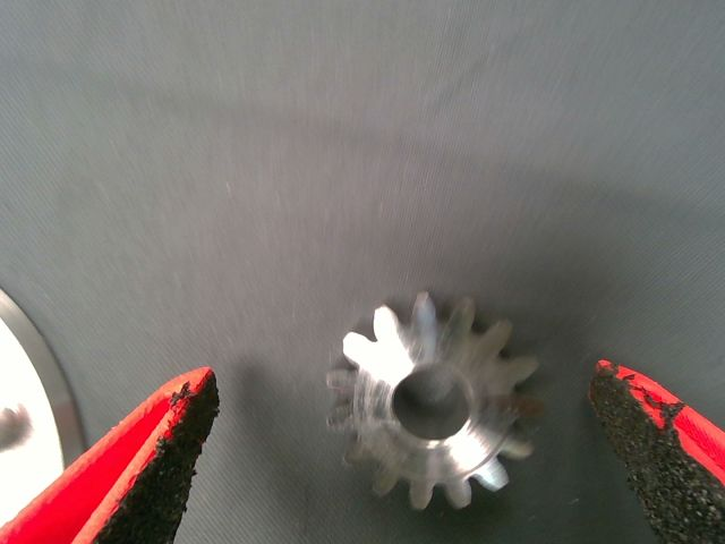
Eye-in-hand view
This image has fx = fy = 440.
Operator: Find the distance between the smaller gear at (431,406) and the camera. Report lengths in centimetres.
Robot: 10.1 cm
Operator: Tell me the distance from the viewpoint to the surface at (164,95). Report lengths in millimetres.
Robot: 111 mm
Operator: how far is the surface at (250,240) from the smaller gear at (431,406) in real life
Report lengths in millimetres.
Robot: 60 mm
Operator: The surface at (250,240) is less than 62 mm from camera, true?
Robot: No
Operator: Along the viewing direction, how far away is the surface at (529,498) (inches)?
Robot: 4.3 in
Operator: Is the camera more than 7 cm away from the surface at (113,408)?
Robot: Yes
